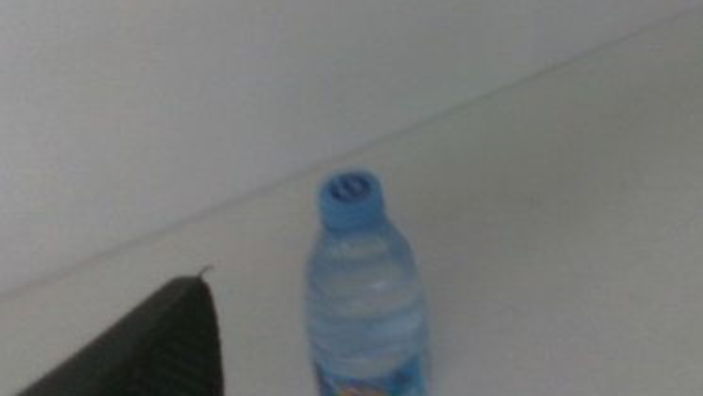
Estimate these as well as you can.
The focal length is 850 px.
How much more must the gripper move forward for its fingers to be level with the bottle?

~0.263 m

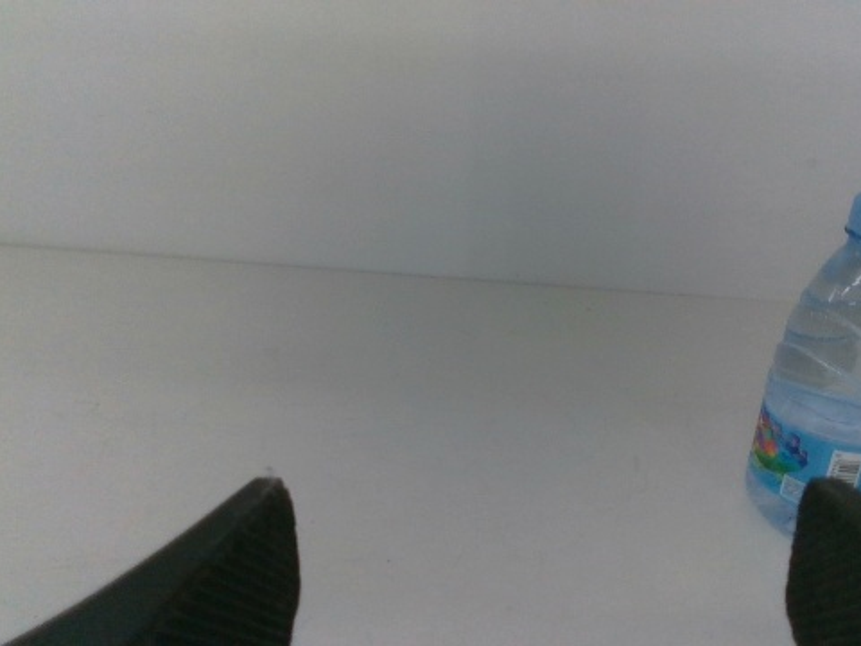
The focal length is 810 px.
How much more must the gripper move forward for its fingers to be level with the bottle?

~0.229 m

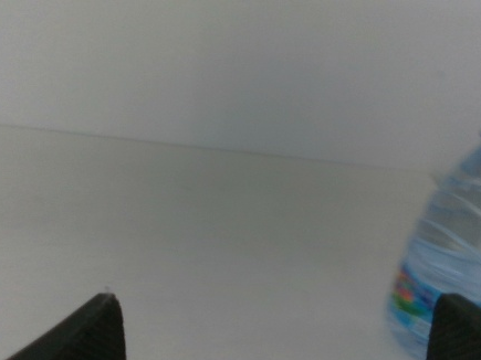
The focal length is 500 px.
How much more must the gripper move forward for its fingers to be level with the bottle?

~0.161 m

